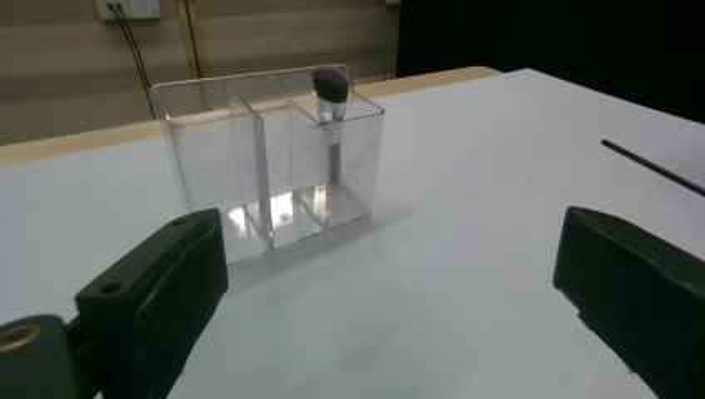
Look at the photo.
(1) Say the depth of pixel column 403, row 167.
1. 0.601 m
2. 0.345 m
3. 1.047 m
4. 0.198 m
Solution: 2
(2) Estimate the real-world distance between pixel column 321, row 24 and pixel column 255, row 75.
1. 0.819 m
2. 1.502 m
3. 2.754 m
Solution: 2
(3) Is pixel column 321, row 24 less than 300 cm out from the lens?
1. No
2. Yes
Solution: 2
